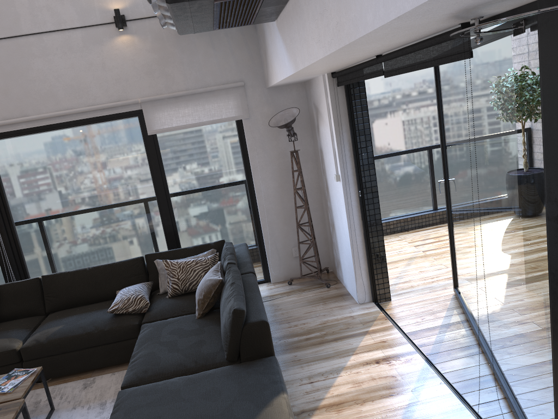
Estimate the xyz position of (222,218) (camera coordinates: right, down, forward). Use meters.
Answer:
(-0.61, 0.02, 5.18)

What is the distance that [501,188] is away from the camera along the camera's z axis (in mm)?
2458

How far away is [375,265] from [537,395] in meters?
2.15

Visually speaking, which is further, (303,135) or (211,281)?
(303,135)

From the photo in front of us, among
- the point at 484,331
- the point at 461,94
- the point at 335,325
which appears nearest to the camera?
the point at 461,94

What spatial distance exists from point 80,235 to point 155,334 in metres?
1.94

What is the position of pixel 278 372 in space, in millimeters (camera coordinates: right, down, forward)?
(-2, 922, 2870)

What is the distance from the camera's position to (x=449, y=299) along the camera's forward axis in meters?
4.28

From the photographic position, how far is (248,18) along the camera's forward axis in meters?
3.28

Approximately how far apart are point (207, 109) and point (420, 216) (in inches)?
128

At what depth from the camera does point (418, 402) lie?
2.92m

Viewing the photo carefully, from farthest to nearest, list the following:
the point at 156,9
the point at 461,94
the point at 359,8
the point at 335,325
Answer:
the point at 335,325
the point at 461,94
the point at 156,9
the point at 359,8

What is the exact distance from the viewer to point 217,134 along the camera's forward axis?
4993 mm

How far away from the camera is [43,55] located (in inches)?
179

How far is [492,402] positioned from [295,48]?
2.45 meters

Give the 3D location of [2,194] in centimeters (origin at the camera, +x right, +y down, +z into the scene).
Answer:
(-275, -22, 481)

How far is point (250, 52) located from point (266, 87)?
374 millimetres

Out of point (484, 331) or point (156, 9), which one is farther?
point (484, 331)

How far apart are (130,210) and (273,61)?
2.17 meters

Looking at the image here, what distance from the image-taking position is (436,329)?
3.80 meters

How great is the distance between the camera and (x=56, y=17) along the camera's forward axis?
14.8 ft

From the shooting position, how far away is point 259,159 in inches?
198

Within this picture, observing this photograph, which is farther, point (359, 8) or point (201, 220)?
point (201, 220)
